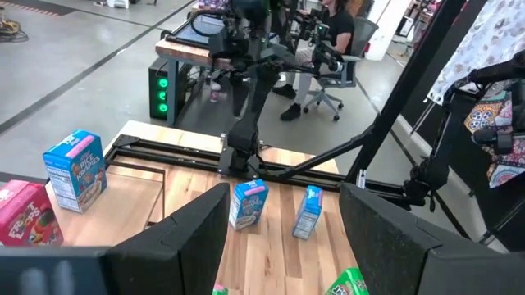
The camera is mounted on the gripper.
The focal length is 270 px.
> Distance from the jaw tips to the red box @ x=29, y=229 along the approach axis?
18.3 centimetres.
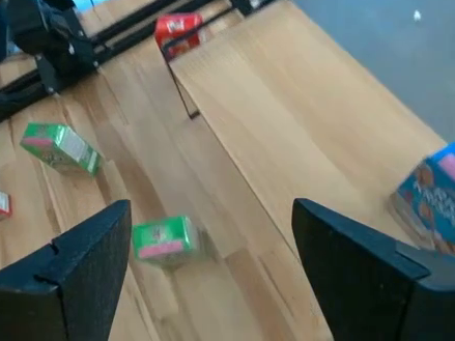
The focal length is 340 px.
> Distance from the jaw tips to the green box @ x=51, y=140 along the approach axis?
38.0 centimetres.
